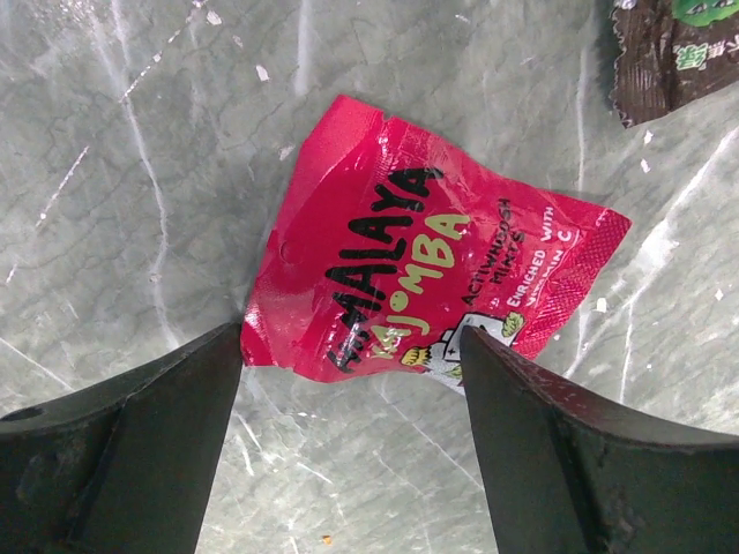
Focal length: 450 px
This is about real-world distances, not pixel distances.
Input: How far from the spot at (230, 22) is the spot at (669, 329)? Answer in a sentence.
Output: The direct distance between the spot at (669, 329) and the spot at (230, 22) works out to 0.187 m.
Input: What's the camera depth reading for the spot at (269, 242)? Answer in a sentence.
Output: The z-distance from the camera to the spot at (269, 242) is 0.133 m.
Input: What distance is the spot at (325, 420) from the camera at? Answer in a sentence.
Output: Measured from the camera, the spot at (325, 420) is 0.177 m away.
Input: As seen in the photo, which lies farther from the camera: the spot at (230, 22) or the spot at (430, 294)? Answer in a sentence.
Output: In this photo, of the spot at (230, 22) and the spot at (430, 294), the more distant one is the spot at (430, 294).
Input: Determine whether the spot at (366, 472) is located at a distance greater than 0.088 m from the camera. Return a boolean.
Output: True
Input: Estimate the distance between the camera and the spot at (669, 329). Answer in a sentence.
Output: The spot at (669, 329) is at a depth of 0.178 m.
